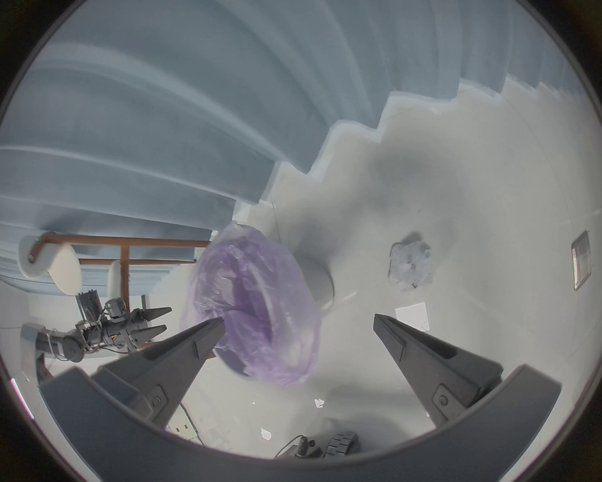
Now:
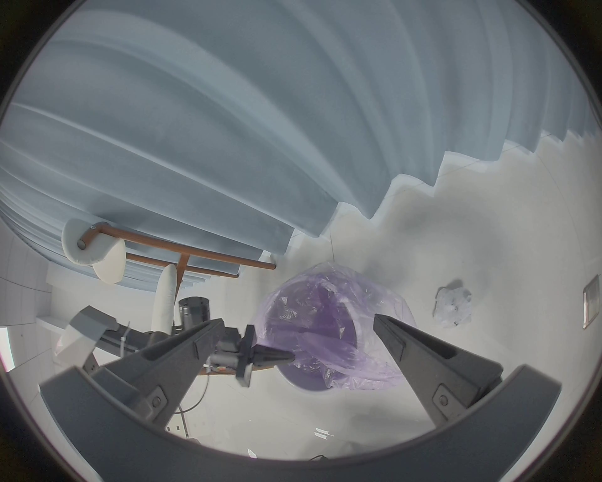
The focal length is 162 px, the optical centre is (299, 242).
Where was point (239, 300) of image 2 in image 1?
hidden
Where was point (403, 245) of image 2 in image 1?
[349, 199]
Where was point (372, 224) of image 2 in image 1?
[314, 181]
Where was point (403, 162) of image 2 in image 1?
[335, 102]
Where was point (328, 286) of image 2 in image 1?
[235, 253]
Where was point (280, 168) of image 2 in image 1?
[192, 132]
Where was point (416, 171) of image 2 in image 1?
[355, 115]
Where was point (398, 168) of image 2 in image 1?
[334, 114]
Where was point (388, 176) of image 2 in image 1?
[323, 125]
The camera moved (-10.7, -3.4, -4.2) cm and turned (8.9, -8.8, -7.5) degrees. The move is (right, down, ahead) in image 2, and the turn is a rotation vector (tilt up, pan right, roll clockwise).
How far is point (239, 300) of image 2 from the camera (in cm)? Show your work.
Match in image 1: hidden, so can't triangulate
Depth ≈ 86.3 cm
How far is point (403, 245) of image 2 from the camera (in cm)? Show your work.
Match in image 1: (349, 199)
Lens distortion: too large to triangulate
Depth ≈ 40.6 cm
